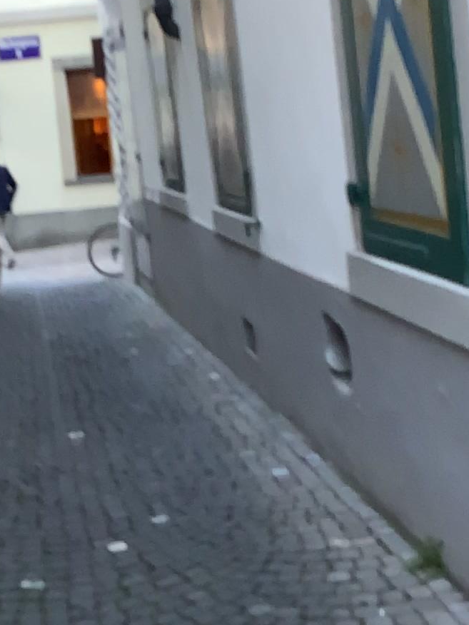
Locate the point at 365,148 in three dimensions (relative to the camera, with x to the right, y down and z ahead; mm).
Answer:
(436, -547, 3800)

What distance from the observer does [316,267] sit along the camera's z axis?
4.36 meters

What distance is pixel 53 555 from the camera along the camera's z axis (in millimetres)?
3979

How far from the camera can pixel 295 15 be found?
439cm

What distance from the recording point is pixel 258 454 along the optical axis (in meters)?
4.95

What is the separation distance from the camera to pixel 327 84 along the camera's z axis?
158 inches

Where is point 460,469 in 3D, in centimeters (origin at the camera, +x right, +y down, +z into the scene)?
(63, 44, 328)

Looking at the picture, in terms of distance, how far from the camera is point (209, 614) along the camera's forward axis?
3.40 meters

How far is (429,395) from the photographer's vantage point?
11.4 ft

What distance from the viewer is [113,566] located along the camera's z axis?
3.85 m

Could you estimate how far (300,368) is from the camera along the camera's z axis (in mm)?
5003
